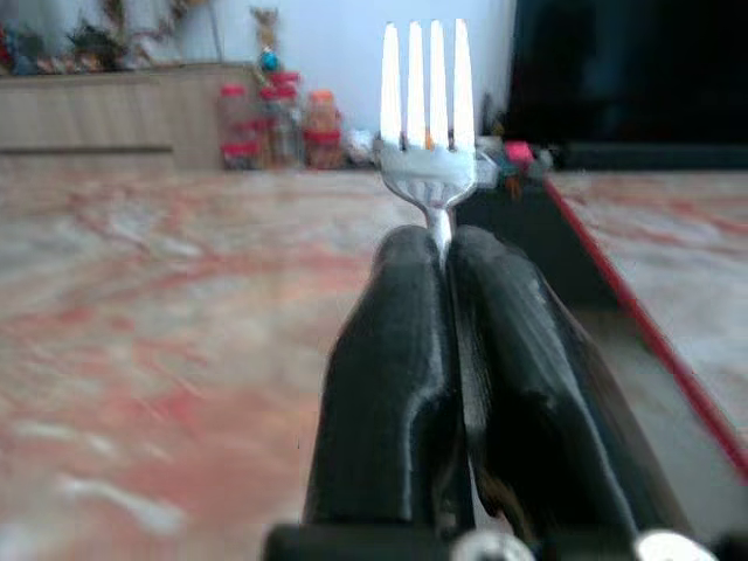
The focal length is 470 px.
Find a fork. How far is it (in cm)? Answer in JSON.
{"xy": [429, 174], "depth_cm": 11.3}
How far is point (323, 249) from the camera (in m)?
0.547
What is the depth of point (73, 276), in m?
0.494
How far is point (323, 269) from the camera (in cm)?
49.7
